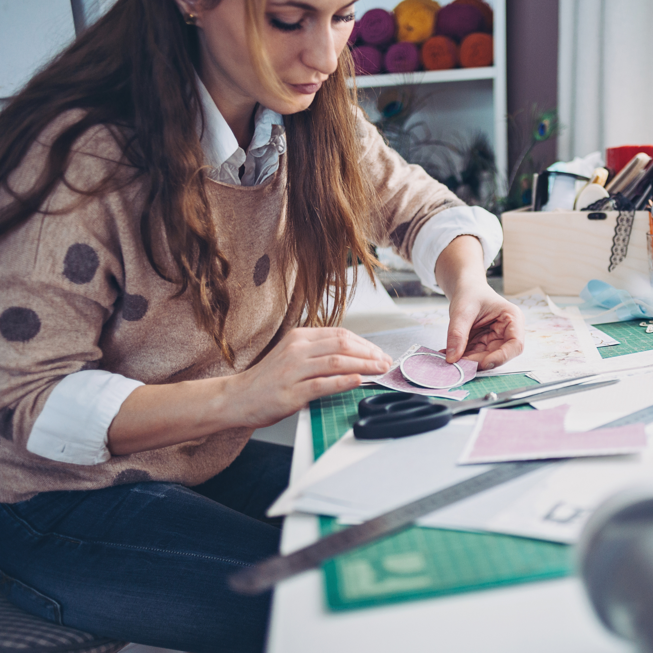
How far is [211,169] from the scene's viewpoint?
2.34 ft

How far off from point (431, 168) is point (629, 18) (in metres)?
0.55

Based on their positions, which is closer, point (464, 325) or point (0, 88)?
point (464, 325)

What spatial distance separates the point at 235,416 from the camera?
57 cm

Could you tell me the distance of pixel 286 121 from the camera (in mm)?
806

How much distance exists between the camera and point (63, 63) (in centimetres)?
69

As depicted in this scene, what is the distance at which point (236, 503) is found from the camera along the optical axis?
0.82m

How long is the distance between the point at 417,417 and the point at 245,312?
1.18 ft

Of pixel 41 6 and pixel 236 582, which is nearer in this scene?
pixel 236 582

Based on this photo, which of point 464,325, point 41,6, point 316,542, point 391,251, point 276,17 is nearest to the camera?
point 316,542

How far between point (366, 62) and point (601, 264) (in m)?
0.83

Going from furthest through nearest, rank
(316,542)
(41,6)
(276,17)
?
(41,6) → (276,17) → (316,542)

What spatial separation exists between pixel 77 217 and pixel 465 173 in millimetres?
1138

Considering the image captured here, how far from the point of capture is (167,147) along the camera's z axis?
0.63 metres

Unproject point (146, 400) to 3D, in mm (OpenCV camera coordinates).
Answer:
(-178, 73, 582)

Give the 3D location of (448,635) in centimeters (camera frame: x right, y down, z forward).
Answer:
(6, 15, 29)

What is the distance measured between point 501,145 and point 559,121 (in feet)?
0.51

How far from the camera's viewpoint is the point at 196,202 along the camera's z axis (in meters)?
0.66

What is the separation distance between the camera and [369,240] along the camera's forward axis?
971 mm

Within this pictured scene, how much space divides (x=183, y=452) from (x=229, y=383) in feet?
0.68

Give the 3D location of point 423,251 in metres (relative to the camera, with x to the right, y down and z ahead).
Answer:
(0.16, -0.12, 0.95)

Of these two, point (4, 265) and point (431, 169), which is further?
point (431, 169)

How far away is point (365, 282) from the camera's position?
3.92 ft
